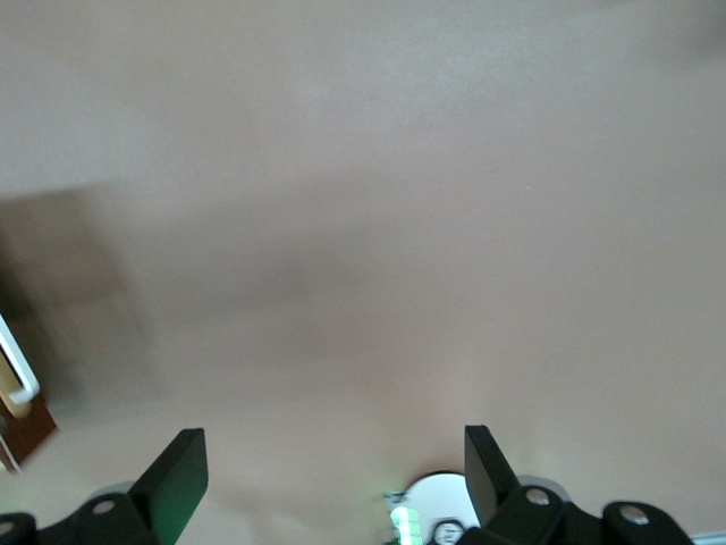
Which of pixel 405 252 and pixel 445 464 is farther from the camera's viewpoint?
pixel 445 464

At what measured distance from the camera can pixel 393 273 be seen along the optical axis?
638 millimetres

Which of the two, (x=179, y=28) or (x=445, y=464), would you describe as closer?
(x=179, y=28)

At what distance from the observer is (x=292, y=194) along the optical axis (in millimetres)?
604

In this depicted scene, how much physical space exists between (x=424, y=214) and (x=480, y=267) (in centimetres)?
11.3

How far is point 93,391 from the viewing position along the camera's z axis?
2.378 feet

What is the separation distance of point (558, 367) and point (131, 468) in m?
0.755

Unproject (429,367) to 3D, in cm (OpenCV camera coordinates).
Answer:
(9.9, 14.6, 68.8)

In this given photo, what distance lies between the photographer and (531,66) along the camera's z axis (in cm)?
54.0

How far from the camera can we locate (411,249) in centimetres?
62.5

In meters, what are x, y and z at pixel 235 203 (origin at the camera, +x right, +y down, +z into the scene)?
(-0.182, -0.098, 0.611)

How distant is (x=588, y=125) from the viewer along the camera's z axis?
22.08 inches

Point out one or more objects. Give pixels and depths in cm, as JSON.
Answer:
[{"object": "handle", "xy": [17, 369], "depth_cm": 53.1}]

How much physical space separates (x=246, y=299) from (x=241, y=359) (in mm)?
105

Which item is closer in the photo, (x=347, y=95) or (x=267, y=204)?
(x=347, y=95)

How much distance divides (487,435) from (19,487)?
3.297ft

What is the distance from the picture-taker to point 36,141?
590 mm

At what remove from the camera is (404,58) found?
1.779 feet
